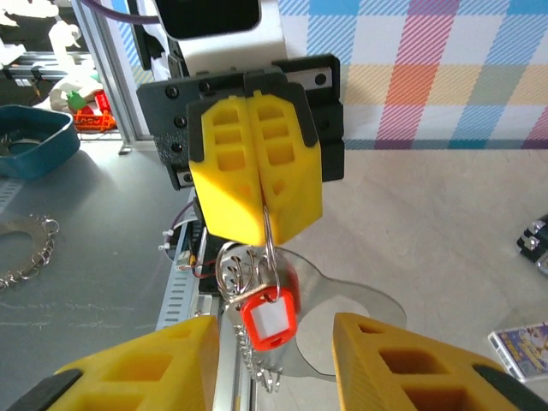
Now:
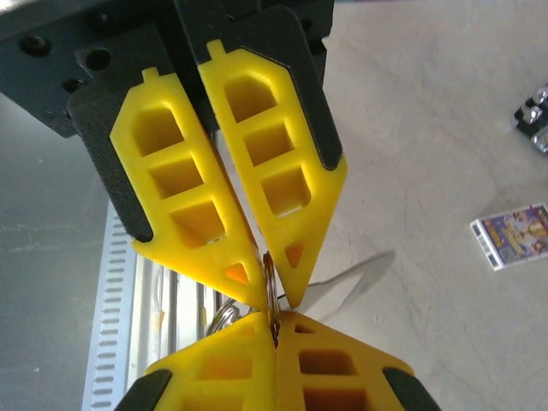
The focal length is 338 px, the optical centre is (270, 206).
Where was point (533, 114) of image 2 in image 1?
[532, 242]
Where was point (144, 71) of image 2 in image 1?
moved
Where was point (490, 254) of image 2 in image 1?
[510, 367]
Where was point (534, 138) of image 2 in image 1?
[538, 263]
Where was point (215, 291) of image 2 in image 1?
[250, 379]
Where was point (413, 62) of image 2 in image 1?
[424, 197]
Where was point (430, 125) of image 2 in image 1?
[443, 247]
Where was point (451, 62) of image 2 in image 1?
[457, 198]
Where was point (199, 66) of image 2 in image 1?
moved
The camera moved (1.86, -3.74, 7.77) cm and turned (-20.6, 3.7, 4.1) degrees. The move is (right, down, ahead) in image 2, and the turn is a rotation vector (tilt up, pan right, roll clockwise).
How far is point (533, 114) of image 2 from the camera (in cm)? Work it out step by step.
In image 1: (532, 242)
Lens distortion: small
Without the rotation = (532, 242) rotated by (20.6, -3.7, -4.1) degrees = (505, 101)
Disparity in x = 505 − 533 = -28 px
Pixels from centre = 505 − 270 = 235 px
Depth = (focal length × move right − pixels from centre × move ahead) ÷ disparity = (338 × 1.86 − 235 × 7.77) ÷ (-28) = (628.68 − 1825.95) ÷ (-28) = -1197.27 ÷ (-28) = 42.8 cm
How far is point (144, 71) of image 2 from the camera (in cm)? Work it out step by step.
In image 1: it moved, so can't triangulate
Depth ≈ 7.7 cm
